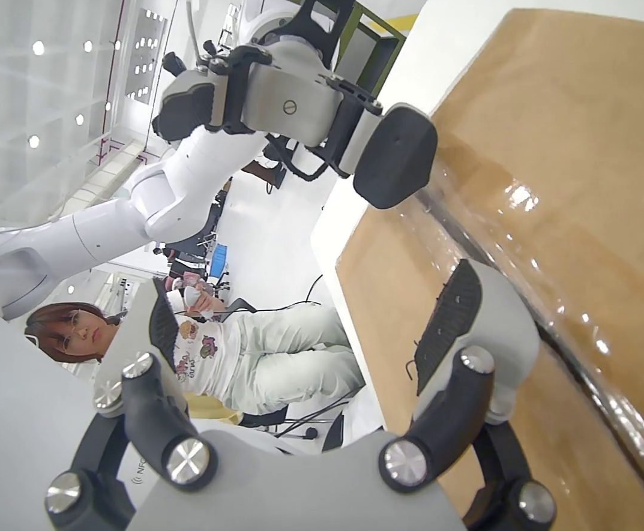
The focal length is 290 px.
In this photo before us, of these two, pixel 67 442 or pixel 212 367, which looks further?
pixel 212 367

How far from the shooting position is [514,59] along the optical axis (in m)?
0.16

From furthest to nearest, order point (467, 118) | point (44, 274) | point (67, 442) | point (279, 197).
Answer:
point (279, 197)
point (44, 274)
point (67, 442)
point (467, 118)

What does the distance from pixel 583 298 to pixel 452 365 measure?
0.09 metres

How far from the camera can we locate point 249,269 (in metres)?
3.53

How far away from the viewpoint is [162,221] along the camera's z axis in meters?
0.38

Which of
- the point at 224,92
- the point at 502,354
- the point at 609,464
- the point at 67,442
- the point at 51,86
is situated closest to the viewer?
the point at 502,354

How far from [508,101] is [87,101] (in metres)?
7.58

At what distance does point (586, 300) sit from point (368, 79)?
2.02 meters

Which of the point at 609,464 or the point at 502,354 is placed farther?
the point at 609,464

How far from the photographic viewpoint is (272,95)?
6.61 inches

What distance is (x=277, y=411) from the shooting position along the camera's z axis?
96.7cm

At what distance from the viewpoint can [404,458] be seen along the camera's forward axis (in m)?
0.05

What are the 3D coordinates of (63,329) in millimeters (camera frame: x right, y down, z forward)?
(-722, 178, 743)

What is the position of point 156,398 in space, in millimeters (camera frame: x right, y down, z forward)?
(-41, 32, 67)

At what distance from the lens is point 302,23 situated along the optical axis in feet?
0.65

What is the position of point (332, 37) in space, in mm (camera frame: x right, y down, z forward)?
(7, -171, 206)

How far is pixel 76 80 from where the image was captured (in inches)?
187.49

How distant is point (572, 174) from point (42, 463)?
48.4 centimetres

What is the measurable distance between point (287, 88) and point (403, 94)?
0.47 meters

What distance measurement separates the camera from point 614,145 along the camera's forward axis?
4.37 inches

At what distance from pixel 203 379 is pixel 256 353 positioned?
199 millimetres
